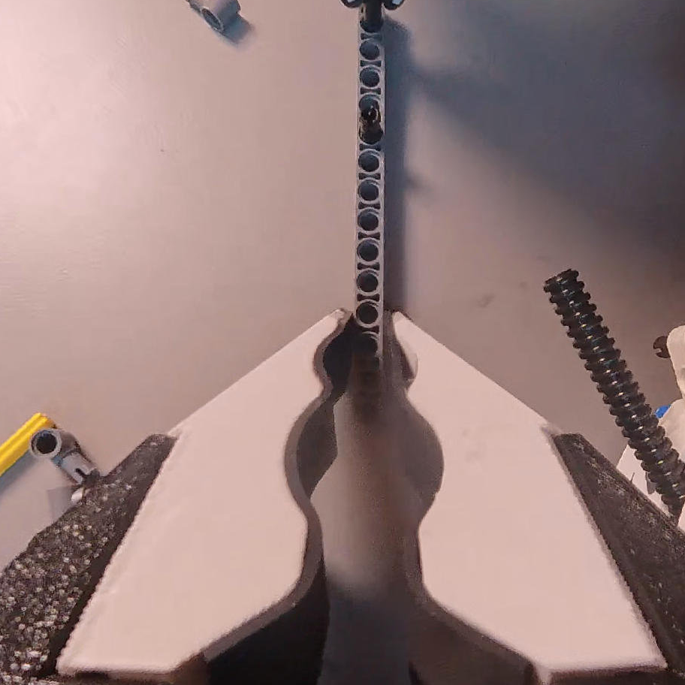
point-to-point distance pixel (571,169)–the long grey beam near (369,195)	5.5cm
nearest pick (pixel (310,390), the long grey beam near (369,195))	pixel (310,390)
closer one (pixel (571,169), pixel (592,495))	pixel (592,495)
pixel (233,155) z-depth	16.9cm
